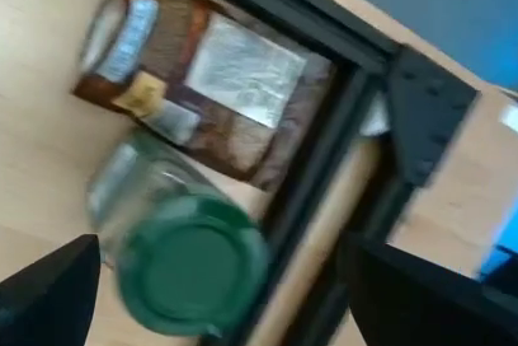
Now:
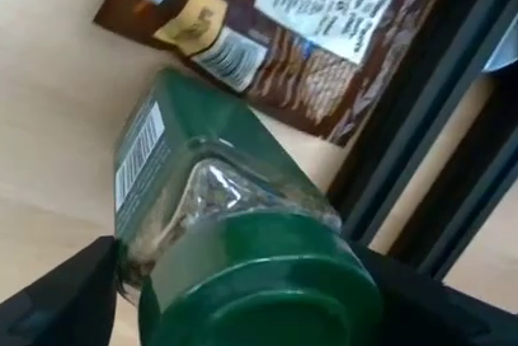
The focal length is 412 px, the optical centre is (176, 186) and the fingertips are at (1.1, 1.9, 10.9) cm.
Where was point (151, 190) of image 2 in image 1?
[122, 187]
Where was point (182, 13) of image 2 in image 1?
[130, 89]
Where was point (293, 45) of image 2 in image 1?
[219, 112]
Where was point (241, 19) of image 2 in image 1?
[176, 94]
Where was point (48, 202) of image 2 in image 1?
[38, 231]
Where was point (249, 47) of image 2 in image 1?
[183, 113]
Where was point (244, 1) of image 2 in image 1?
[178, 82]
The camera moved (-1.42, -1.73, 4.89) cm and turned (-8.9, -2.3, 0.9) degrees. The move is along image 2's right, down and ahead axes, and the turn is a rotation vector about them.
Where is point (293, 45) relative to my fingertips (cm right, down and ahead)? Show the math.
In image 1: (219, 112)
Lens distortion: small
With the camera's turn undone = (219, 112) rotated by (8.9, 2.3, -0.9) degrees = (236, 42)
Disparity in x = 236 − 293 = -57 px
Pixels from centre = 236 − 176 = 60 px
Depth = (focal length × move right − pixels from centre × move ahead) / disparity = (412 × (-1.42) − 60 × 4.89) / (-57) = (-585.04 − 293.4) / (-57) = -878.44 / (-57) = 15.4 cm
Right of the camera = (x − centre x) × depth / focal length = (293 − 176) × 15.4 / 412 = 4.4 cm
Down from the camera = (y − centre y) × depth / focal length = (45 − 186) × 15.4 / 412 = -5.3 cm
Offset = (right, down, depth) − fingertips = (4.4, -5.3, 15.4) − (1.1, 1.9, 10.9) = (3.3, -7.2, 4.5) cm
Would closing now pinch that exact spot? no
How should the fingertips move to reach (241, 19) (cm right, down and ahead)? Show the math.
In image 1: (176, 94)
Lens distortion: small
With the camera's turn undone = (176, 94) rotated by (8.9, 2.3, -0.9) degrees = (191, 24)
Disparity in x = 191 − 241 = -50 px
Pixels from centre = 191 − 176 = 15 px
Depth = (focal length × move right − pixels from centre × move ahead) / disparity = (412 × (-1.42) − 15 × 4.89) / (-50) = (-585.04 − 73.35) / (-50) = -658.39 / (-50) = 13.2 cm
Right of the camera = (x − centre x) × depth / focal length = (241 − 176) × 13.2 / 412 = 2.1 cm
Down from the camera = (y − centre y) × depth / focal length = (19 − 186) × 13.2 / 412 = -5.4 cm
Offset = (right, down, depth) − fingertips = (2.1, -5.4, 13.2) − (1.1, 1.9, 10.9) = (1.0, -7.3, 2.3) cm
Would closing now pinch that exact spot? no
